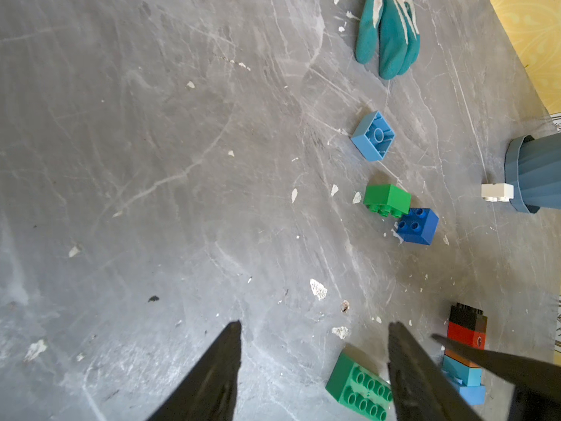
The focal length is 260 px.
**Which way should the camera pan to push the blue brick at (x=374, y=135) out of the frame as quickly as possible: right or left?**
Left

**If the blue brick at (x=374, y=135) were slid straight up to the top edge of the photo, would it still be in the right half?**
Yes

